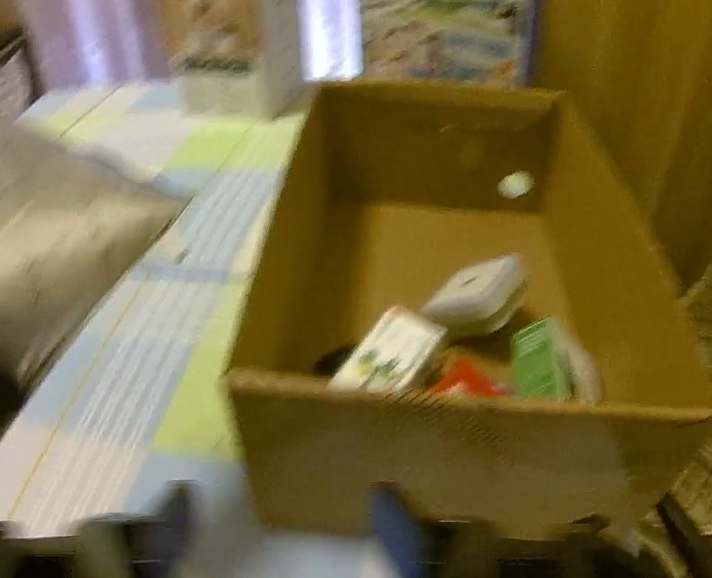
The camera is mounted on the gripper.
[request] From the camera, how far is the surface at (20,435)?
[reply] approximately 32.5 cm
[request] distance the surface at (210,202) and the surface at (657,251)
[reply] approximately 41.5 cm
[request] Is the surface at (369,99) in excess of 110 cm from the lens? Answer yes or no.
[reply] no
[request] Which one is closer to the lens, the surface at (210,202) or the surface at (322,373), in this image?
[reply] the surface at (322,373)
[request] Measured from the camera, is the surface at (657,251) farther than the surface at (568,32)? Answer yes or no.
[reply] no
